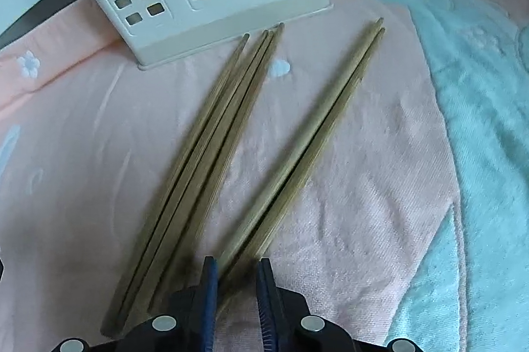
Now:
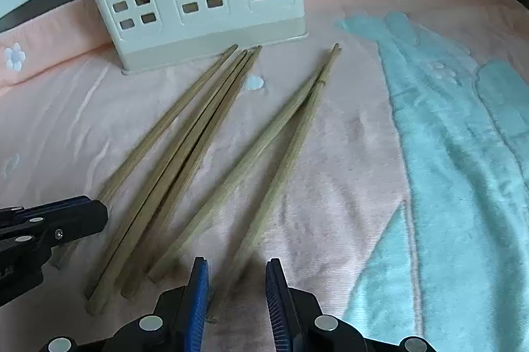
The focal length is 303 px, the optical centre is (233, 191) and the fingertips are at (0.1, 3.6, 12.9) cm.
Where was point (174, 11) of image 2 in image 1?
out of view
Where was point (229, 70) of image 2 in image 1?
[251, 55]
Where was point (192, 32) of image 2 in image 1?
[206, 17]
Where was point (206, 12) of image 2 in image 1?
out of view
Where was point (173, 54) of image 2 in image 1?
[190, 41]
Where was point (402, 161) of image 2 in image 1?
[451, 155]
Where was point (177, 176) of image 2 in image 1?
[204, 186]
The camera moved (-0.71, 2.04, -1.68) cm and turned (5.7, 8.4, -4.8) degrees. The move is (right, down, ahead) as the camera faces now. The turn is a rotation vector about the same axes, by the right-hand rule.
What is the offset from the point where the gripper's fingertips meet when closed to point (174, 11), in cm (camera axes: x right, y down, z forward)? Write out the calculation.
In image 1: out of view, so can't triangulate
Estimated depth: about 22.9 cm
Right of the camera: about -5.2 cm
Down from the camera: about -16.0 cm
From the fingertips = (right, down, depth) - fingertips = (-5.2, -16.0, 22.9) - (0.1, 3.6, 12.9) = (-5.3, -19.6, 10.0) cm
Would the fingertips close on that exact spot? no
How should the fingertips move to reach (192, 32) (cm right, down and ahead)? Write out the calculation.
In image 1: (206, 17)
Lens distortion: too large to triangulate
Estimated depth: about 24.7 cm
Right of the camera: about -3.7 cm
Down from the camera: about -14.6 cm
From the fingertips = (right, down, depth) - fingertips = (-3.7, -14.6, 24.7) - (0.1, 3.6, 12.9) = (-3.8, -18.2, 11.8) cm
Would the fingertips close on that exact spot? no
